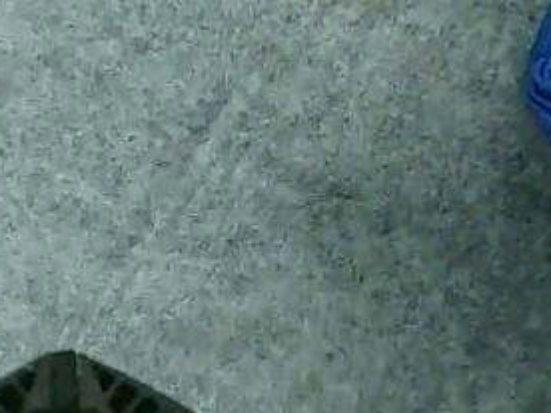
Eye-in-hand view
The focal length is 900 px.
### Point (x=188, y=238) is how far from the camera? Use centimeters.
25.7 centimeters

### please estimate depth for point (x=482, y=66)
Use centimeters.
27.2 centimeters

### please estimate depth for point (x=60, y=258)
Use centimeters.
25.0 centimeters

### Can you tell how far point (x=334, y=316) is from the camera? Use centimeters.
26.5 centimeters

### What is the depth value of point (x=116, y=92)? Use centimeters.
25.3 centimeters

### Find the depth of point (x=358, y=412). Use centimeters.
26.7 centimeters

